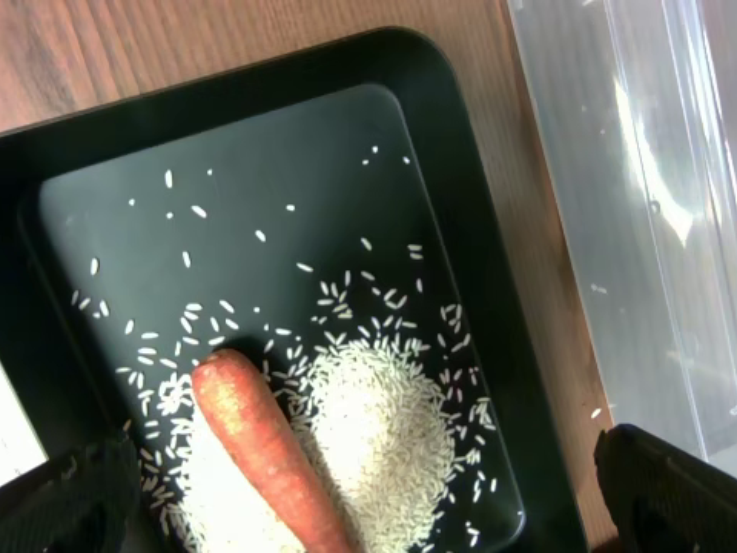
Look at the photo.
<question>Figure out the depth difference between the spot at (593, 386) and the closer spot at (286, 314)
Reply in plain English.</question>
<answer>Approximately 53 mm.</answer>
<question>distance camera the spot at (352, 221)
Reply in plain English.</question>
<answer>228 mm from the camera.</answer>
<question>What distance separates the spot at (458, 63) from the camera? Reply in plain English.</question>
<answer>It's 237 mm away.</answer>
